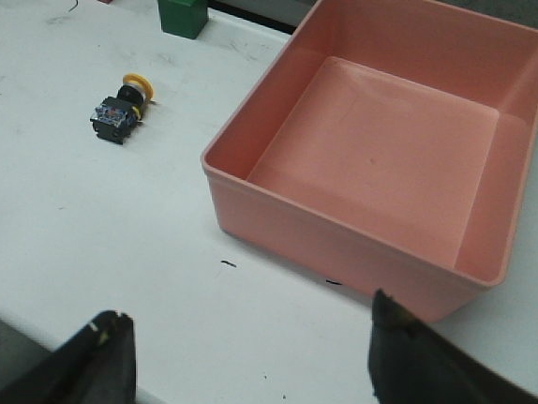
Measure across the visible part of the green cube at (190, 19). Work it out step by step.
Physical size ≈ 6.2 cm
Edges: (160, 19), (207, 19)
Size in pixels = 207 - 160 = 47 px
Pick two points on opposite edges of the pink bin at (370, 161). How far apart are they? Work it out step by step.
Physical size ≈ 23.6 cm
Edges: (239, 106), (523, 187)
Size in pixels = sqrt((523 - 239)^2 + (187 - 106)^2) = 295 px
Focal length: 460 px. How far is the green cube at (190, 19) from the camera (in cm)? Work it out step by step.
Distance = focal length * physical size / size in pixels = 460 * 6.2 / 47 = 60.7 cm
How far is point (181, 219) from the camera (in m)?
0.459
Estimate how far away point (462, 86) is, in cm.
54.5
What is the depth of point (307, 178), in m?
0.484
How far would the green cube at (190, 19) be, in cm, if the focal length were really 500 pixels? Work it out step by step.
Distance = focal length * physical size / size in pixels = 500 * 6.2 / 47 = 66.0 cm
